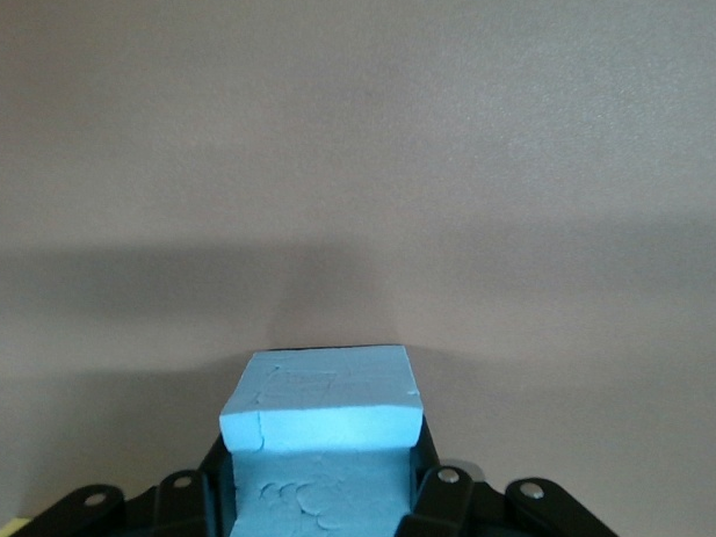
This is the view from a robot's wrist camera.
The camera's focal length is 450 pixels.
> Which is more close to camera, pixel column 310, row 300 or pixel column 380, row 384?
Pixel column 380, row 384
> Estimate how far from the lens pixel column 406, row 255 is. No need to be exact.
0.18 m
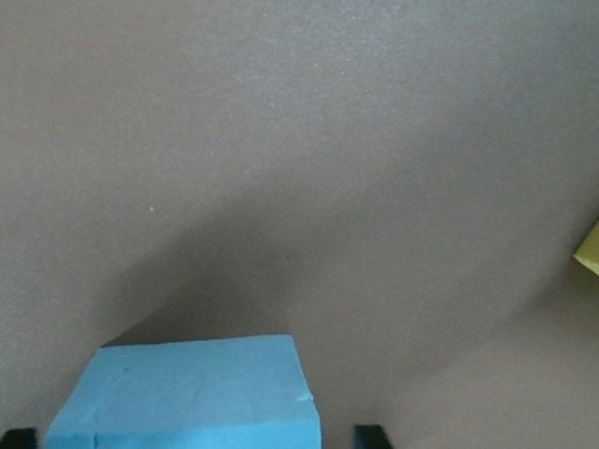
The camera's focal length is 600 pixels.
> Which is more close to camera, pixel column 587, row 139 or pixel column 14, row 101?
Pixel column 14, row 101
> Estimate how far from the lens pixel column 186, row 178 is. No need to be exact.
0.18 m
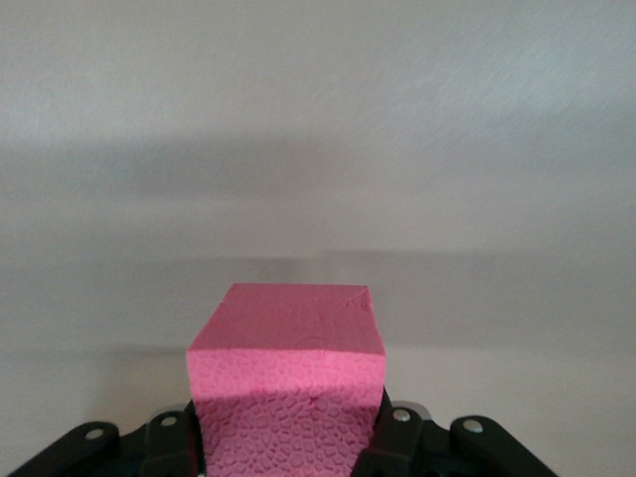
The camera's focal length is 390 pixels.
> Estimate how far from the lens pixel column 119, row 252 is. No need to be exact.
0.23 m
